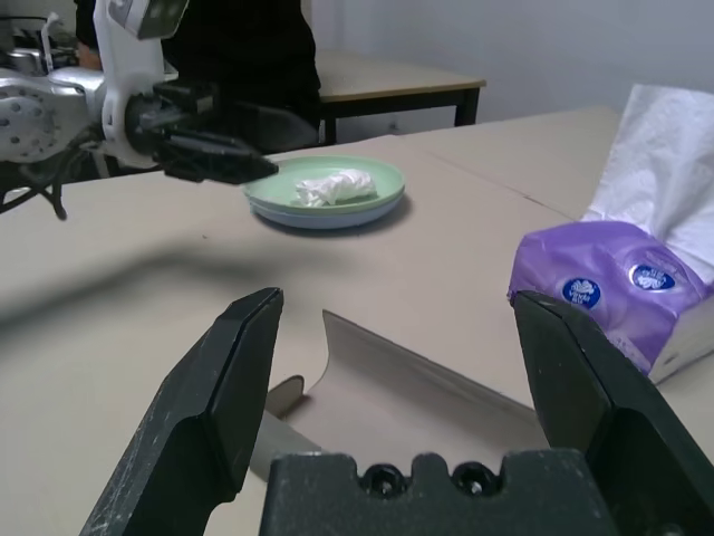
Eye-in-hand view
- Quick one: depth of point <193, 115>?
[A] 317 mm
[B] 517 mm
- A
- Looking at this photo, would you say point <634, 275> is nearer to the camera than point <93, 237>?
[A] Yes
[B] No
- A
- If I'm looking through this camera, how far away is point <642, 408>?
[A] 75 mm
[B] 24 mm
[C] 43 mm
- A
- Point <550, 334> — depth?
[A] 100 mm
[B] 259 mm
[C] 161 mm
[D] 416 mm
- A
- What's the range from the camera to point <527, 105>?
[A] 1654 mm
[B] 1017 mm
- A
